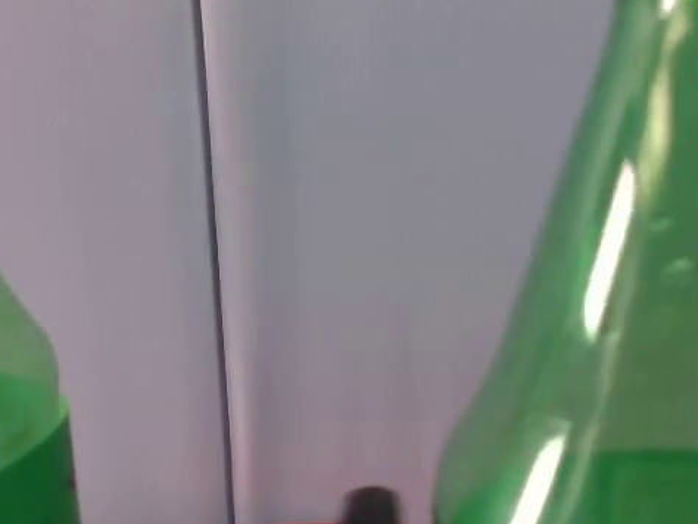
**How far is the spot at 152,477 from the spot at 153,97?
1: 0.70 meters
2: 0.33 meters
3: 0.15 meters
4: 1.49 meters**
3

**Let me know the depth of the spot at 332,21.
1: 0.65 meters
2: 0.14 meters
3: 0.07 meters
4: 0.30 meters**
4

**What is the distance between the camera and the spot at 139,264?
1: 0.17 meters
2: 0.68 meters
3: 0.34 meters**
3

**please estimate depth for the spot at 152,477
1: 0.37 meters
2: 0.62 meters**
1

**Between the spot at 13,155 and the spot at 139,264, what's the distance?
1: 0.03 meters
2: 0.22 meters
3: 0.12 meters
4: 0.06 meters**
4

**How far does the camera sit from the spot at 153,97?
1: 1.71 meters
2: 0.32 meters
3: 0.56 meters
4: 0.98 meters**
2

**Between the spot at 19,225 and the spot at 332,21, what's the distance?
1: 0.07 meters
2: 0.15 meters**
2

